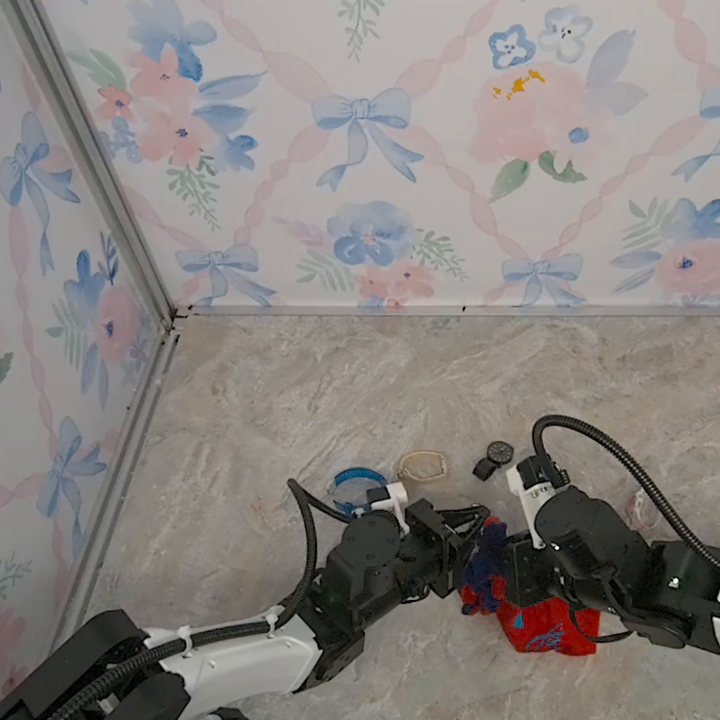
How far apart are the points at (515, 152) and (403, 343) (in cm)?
36.9
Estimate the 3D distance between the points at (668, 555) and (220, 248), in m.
0.91
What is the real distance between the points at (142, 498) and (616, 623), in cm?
70.0
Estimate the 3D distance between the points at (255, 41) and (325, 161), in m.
0.19
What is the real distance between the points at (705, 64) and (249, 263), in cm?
78.8
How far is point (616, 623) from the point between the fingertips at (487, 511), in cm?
24.3
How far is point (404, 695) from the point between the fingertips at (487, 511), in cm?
24.9
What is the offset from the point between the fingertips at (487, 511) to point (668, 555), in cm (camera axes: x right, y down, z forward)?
14.6, -0.5, -22.7
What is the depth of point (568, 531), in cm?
57.9
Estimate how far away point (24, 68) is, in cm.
87.7
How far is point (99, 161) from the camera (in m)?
1.01
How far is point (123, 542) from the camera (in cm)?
95.4
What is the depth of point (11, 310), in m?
0.85
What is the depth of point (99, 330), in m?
1.08
